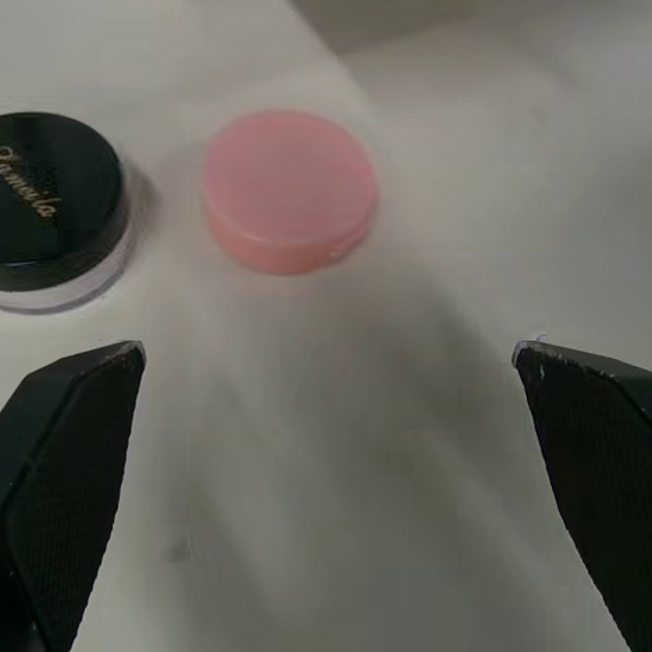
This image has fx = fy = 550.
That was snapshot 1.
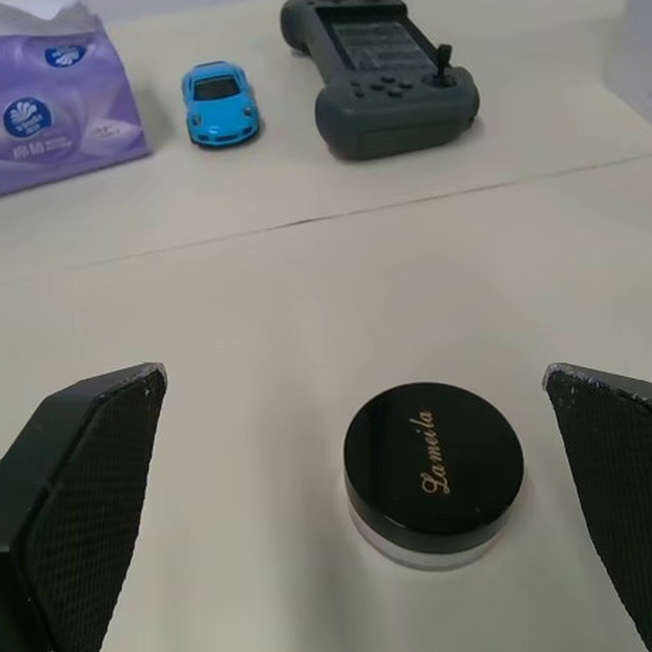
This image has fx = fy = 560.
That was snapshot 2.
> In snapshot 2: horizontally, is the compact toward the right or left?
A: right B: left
A
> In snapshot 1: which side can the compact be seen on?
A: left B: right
A
